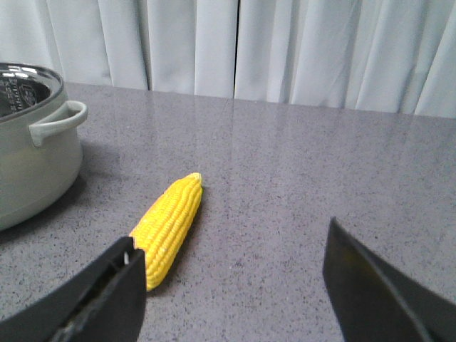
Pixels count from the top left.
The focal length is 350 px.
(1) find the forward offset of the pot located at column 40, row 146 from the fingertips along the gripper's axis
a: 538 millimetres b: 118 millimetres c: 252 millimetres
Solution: c
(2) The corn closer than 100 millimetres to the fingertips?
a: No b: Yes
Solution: a
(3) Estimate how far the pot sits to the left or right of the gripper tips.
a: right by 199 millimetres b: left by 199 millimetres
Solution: b
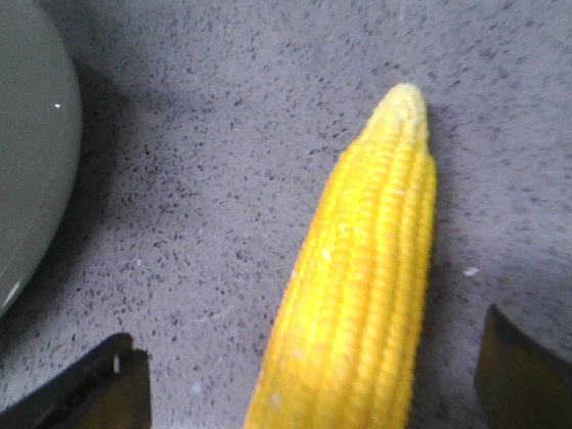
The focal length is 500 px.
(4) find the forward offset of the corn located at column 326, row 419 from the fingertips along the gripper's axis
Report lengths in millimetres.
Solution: 24 millimetres
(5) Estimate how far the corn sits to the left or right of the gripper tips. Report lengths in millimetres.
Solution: right by 5 millimetres
